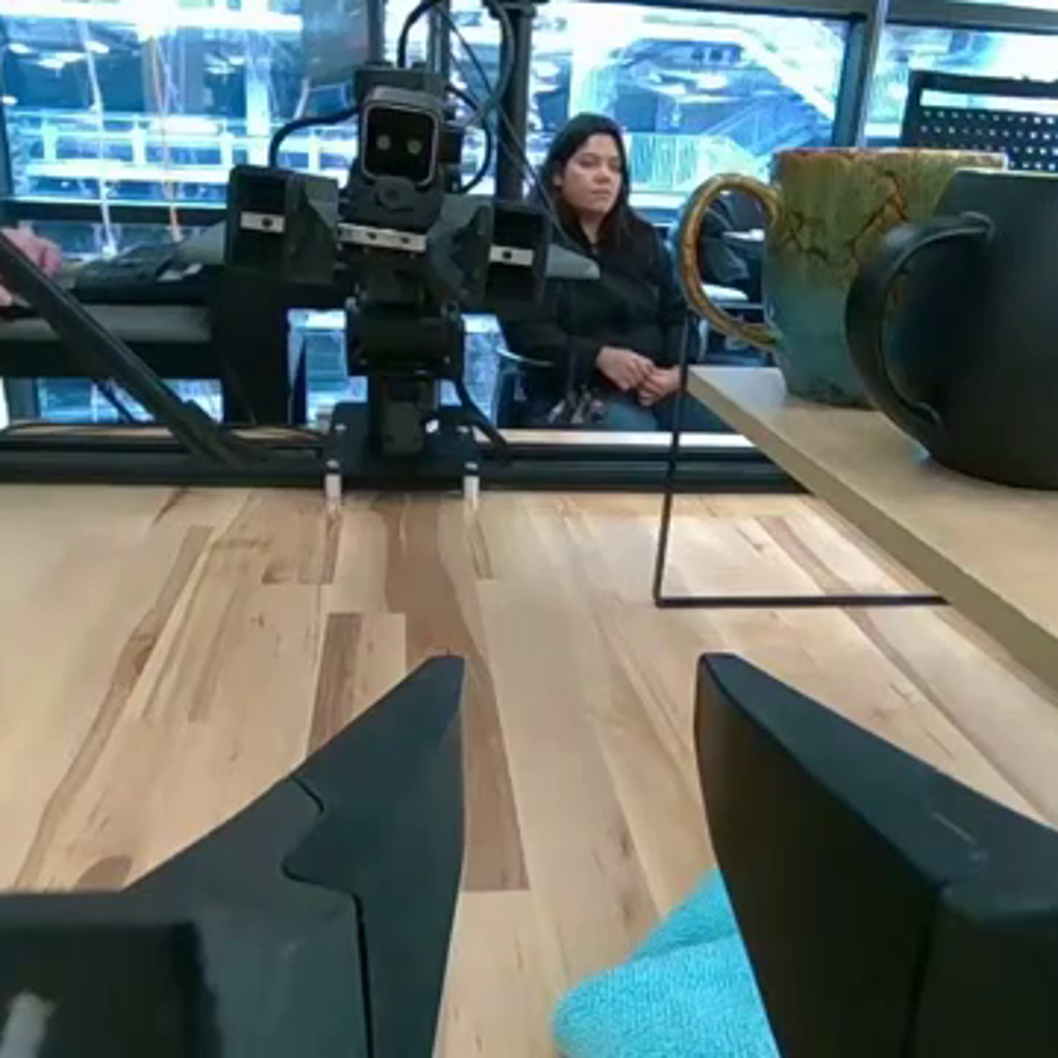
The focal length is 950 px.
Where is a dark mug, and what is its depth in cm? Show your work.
Position in the image: (1009, 289)
Endpoints: (1025, 487), (1046, 173)
Span in the image = √((1046 - 1025)² + (487 - 173)²) = 315 px
Actual span ≈ 10.7 cm
Depth = focal length × actual span / span in the image = 950 × 10.7 / 315 = 32.3 cm
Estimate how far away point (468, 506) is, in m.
0.744
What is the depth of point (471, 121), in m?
0.570
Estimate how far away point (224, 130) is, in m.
3.403
